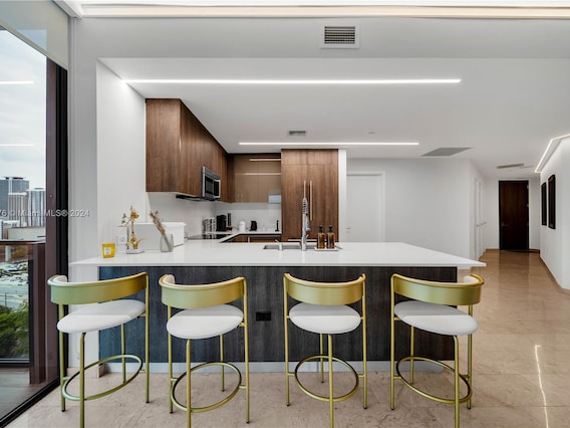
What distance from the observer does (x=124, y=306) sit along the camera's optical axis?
1749 mm

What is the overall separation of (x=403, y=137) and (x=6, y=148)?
4369 mm

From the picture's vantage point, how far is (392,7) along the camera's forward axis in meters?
2.03

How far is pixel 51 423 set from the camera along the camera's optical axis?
65.3 inches

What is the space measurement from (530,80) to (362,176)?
11.9 ft

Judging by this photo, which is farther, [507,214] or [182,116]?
[507,214]

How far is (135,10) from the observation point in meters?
2.04

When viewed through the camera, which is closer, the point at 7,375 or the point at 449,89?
the point at 7,375

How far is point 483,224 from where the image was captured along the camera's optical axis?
8.16m

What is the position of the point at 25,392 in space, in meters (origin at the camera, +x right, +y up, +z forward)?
(-1.77, -1.22, 1.83)

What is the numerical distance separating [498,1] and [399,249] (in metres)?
2.00

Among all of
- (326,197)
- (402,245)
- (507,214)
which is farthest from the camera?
(507,214)

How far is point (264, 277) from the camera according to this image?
210 centimetres

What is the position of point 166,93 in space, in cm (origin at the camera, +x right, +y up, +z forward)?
(-116, 116, 263)

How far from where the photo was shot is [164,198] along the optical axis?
3115 mm

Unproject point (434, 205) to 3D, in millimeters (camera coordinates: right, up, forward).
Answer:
(3239, 184, 5944)

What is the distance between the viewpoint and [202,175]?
339 centimetres

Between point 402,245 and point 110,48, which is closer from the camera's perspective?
point 110,48

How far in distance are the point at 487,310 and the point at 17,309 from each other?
4.73 m

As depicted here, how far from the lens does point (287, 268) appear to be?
2.08m

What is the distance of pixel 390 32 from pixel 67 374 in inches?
141

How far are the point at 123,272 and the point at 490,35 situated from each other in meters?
3.28

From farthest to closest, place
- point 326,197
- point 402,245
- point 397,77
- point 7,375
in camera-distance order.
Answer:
point 326,197
point 402,245
point 397,77
point 7,375
